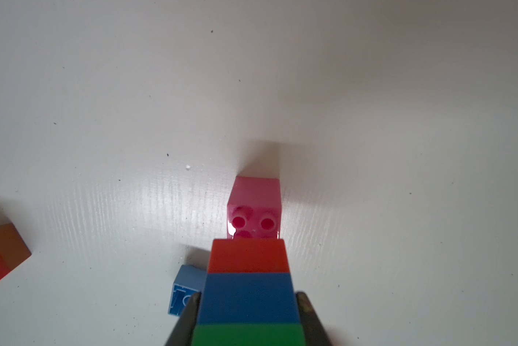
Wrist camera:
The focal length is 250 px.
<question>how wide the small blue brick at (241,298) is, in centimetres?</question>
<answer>I'd say 1.6 centimetres.</answer>
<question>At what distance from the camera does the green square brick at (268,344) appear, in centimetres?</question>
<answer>Maybe 7.0 centimetres.</answer>
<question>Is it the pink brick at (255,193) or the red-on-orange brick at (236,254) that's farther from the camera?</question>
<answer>The farther one is the pink brick.</answer>
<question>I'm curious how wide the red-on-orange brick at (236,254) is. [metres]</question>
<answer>0.014 metres or so.</answer>
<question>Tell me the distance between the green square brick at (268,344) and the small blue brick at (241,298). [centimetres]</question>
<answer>My estimate is 1.6 centimetres.</answer>
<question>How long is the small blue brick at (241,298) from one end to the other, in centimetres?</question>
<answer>That's around 3.1 centimetres.</answer>
